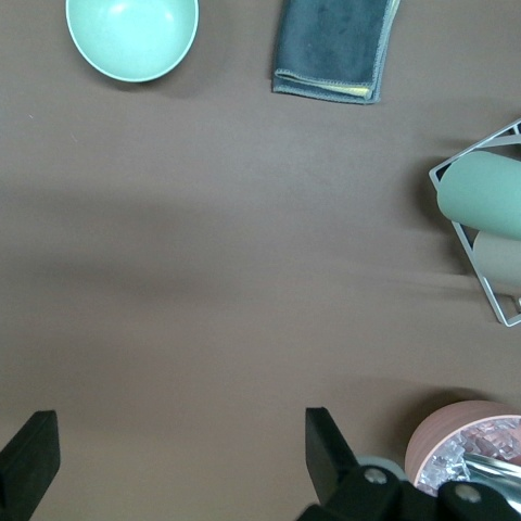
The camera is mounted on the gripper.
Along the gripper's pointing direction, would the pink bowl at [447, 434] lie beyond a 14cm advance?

yes

